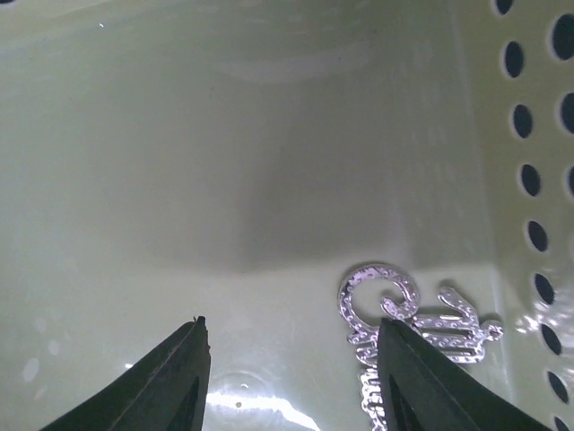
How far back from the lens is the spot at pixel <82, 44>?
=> I'd say 10.7 centimeters.
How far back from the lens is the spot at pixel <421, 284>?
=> I'd say 11.7 centimeters.
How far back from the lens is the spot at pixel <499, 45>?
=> I'd say 9.6 centimeters.
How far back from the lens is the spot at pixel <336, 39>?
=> I'd say 10.5 centimeters.
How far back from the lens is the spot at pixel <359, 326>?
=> I'd say 12.1 centimeters.
